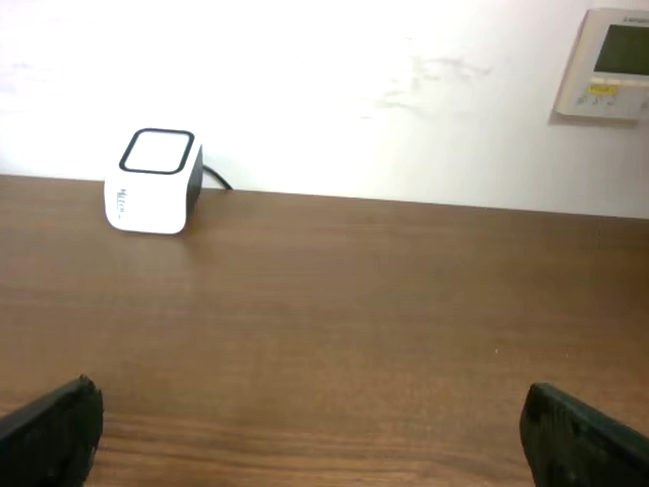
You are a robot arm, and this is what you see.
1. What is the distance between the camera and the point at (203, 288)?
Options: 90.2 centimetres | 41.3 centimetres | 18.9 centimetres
41.3 centimetres
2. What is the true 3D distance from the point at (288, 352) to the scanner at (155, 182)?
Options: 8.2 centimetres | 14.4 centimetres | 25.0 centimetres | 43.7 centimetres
25.0 centimetres
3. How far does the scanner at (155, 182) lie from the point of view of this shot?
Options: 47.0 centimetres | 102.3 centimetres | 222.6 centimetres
47.0 centimetres
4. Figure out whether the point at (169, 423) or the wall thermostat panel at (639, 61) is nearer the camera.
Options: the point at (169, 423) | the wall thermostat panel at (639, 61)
the point at (169, 423)
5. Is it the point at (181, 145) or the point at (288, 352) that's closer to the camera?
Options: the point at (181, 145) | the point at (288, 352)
the point at (288, 352)
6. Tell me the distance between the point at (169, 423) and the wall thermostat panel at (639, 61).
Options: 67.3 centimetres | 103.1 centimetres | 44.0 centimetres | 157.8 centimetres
67.3 centimetres
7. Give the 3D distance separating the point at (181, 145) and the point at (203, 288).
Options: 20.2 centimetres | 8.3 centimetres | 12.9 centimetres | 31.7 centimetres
20.2 centimetres
